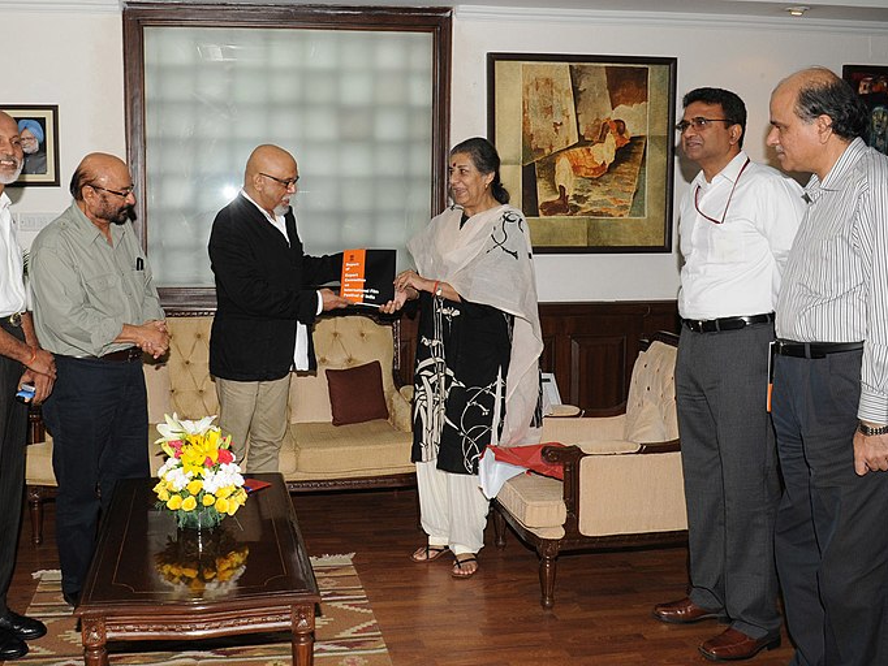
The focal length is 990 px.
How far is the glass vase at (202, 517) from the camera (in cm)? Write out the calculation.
Opposite edges: (176, 520), (226, 516)
Physical span ≈ 16.4 cm
Span in the image = √((226 - 176)² + (520 - 516)²) = 50 px
Depth = focal length × physical span / span in the image = 990 × 16.4 / 50 = 324.7 cm
